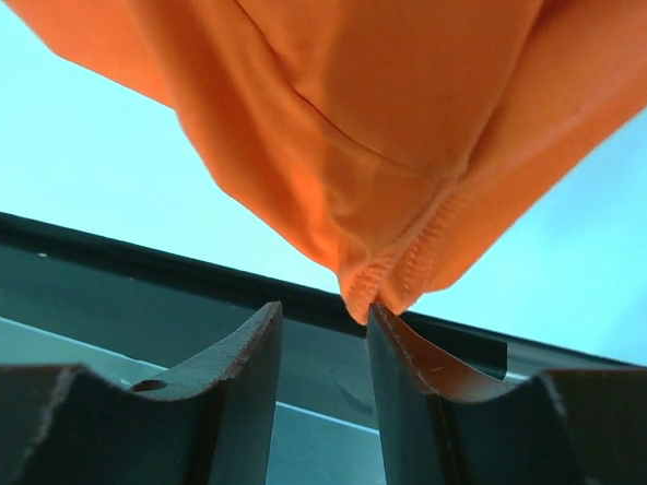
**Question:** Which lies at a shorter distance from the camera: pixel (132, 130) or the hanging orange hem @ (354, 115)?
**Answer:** hanging orange hem @ (354, 115)

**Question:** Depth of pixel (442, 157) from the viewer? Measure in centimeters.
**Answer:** 12.5

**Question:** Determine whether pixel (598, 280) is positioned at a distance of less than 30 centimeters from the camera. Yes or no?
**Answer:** yes

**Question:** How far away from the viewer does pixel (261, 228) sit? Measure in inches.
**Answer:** 8.6

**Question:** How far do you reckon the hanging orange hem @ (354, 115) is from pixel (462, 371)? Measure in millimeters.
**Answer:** 79

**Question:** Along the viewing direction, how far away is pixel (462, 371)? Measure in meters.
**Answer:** 0.084

